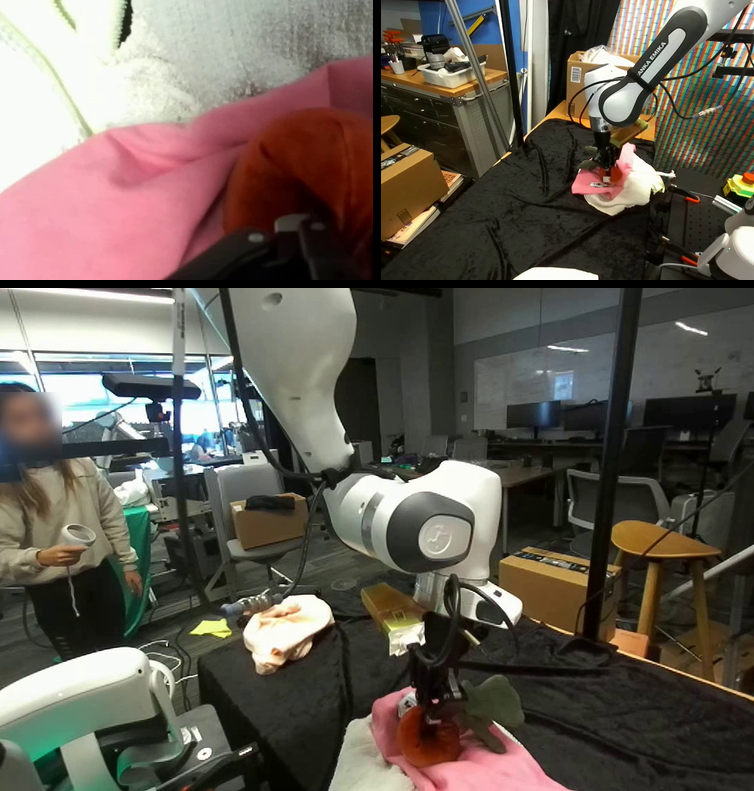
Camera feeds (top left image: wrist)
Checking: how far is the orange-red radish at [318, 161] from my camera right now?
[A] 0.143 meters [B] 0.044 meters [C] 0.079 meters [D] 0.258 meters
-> A
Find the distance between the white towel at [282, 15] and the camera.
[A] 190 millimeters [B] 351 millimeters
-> A
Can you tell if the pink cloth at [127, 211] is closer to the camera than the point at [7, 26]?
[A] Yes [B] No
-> A
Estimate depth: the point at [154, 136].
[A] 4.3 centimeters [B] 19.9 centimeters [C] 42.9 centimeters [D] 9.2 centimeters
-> B
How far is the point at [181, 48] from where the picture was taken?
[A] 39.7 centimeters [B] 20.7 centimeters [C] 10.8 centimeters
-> B
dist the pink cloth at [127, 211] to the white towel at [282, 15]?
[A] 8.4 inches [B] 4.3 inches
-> B
